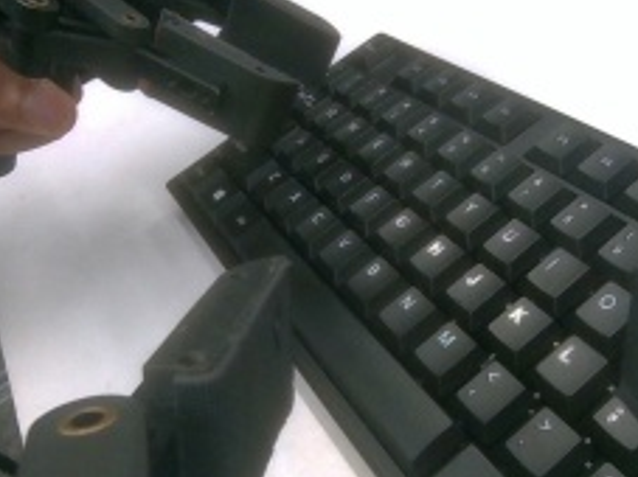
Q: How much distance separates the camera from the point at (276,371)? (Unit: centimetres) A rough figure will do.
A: 9 centimetres
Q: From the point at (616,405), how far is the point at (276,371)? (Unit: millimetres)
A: 90 millimetres
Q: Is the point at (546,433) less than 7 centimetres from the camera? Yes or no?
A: no
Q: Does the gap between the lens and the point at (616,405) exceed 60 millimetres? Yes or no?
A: yes
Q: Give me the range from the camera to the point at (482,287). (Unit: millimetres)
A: 173 millimetres
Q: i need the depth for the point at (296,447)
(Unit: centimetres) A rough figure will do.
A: 19 centimetres
